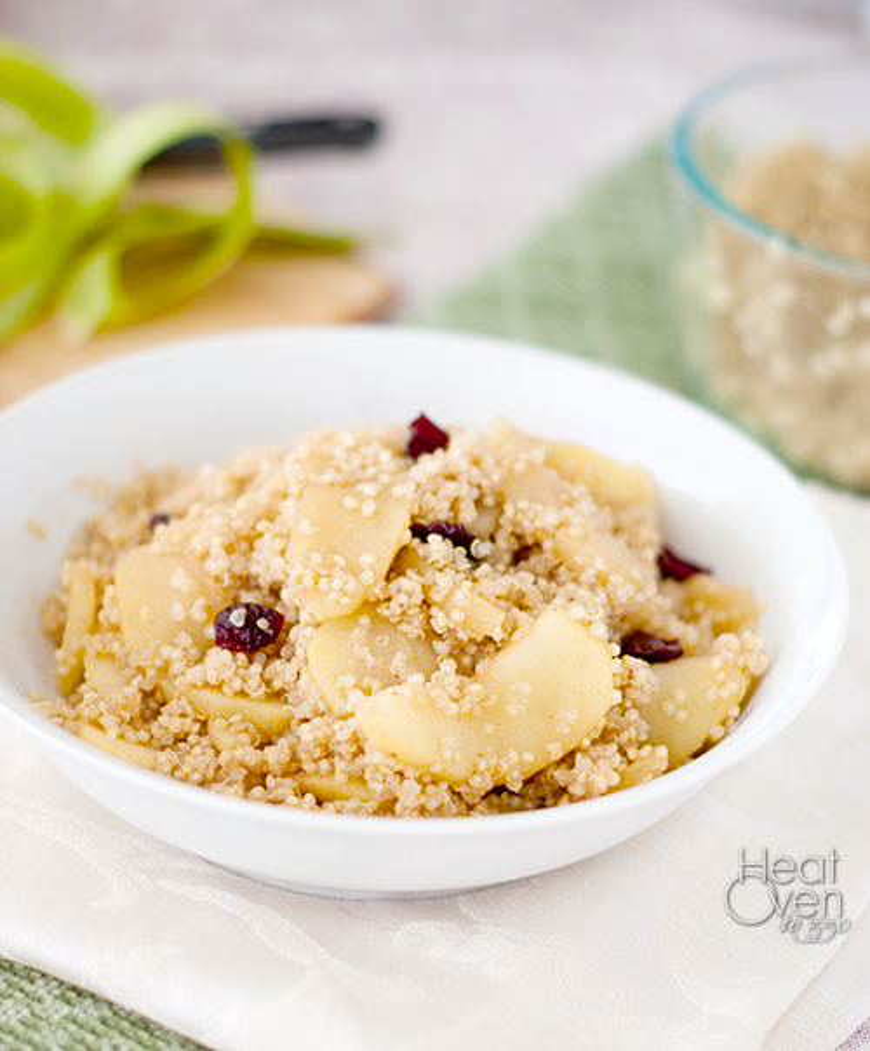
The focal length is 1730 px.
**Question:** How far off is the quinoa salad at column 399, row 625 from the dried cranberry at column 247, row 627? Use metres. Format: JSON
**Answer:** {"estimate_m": 0.032}

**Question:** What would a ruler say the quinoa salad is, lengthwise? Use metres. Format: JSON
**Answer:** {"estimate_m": 0.152}

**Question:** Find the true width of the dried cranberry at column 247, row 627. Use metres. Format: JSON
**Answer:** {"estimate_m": 0.010}

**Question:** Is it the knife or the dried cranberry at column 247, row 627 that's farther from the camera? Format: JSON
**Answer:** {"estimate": "knife"}

